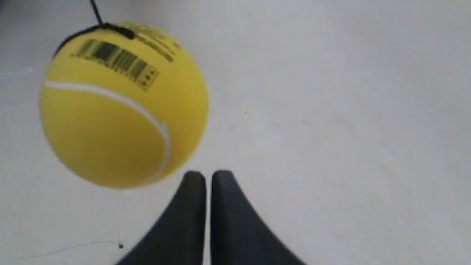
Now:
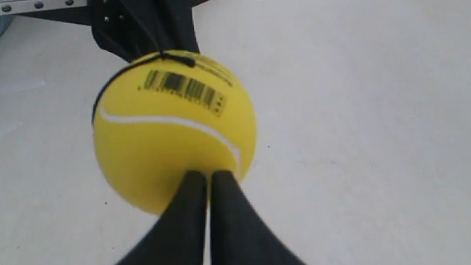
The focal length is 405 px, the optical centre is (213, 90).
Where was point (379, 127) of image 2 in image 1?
[350, 90]
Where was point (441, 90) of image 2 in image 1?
[409, 53]
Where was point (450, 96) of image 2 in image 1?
[418, 58]
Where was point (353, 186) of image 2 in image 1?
[325, 143]
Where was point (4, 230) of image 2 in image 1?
[0, 202]
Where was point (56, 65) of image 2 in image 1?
[43, 53]
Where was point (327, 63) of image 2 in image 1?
[302, 36]
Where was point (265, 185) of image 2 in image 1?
[243, 147]
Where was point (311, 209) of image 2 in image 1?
[286, 165]
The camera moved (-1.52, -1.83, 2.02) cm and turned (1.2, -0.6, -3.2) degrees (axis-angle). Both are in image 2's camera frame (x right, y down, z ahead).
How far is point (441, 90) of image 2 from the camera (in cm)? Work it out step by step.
In image 1: (409, 53)
Lens distortion: small
With the camera's turn undone = (409, 53) rotated by (-1.2, 0.6, 3.2) degrees = (416, 73)
Parallax in x = 416 - 441 = -25 px
Pixels from centre = 416 - 213 = 203 px
Depth = (focal length × move right - pixels from centre × move ahead) / parallax = (405 × (-1.52) - 203 × 2.02) / (-25) = (-615.6 - 410.06) / (-25) = -1025.66 / (-25) = 41.0 cm
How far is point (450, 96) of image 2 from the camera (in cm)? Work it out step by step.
In image 1: (418, 58)
Lens distortion: small
With the camera's turn undone = (418, 58) rotated by (-1.2, 0.6, 3.2) degrees = (424, 78)
Parallax in x = 424 - 450 = -26 px
Pixels from centre = 424 - 213 = 211 px
Depth = (focal length × move right - pixels from centre × move ahead) / parallax = (405 × (-1.52) - 211 × 2.02) / (-26) = (-615.6 - 426.22) / (-26) = -1041.82 / (-26) = 40.1 cm
